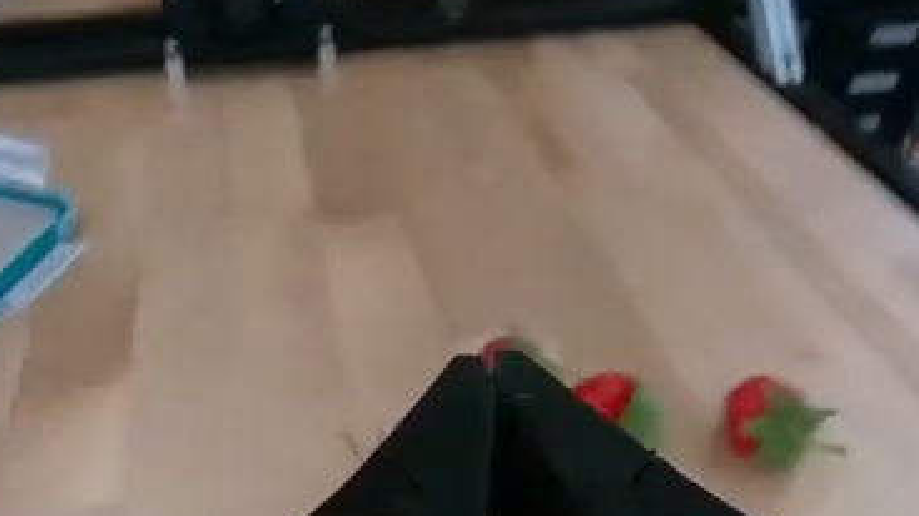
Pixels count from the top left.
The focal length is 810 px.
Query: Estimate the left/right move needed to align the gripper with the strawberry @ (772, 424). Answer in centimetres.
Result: The left/right gap between the gripper fingers and the strawberry @ (772, 424) measures 12.4 cm right.
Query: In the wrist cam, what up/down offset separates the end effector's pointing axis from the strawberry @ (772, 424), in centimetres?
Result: From the hand camera's perspective, the strawberry @ (772, 424) is offset from the gripper centerline by 11.0 cm down.
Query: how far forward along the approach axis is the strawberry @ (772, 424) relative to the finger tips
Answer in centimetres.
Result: The along-axis distance from the fingertips to the strawberry @ (772, 424) works out to 16.5 cm.
